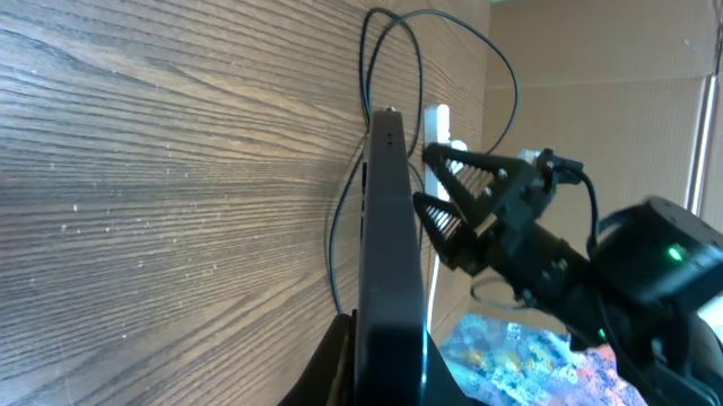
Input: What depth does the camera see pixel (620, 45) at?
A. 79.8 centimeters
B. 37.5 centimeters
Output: A
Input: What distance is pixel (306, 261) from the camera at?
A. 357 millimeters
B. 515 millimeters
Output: A
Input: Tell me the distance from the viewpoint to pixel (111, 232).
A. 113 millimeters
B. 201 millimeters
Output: B
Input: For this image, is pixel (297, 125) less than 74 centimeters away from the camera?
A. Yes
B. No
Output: A
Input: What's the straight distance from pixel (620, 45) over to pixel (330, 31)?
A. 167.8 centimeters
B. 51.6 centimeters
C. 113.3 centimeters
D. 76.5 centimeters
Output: D
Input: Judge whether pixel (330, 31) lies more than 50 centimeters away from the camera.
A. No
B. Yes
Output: A
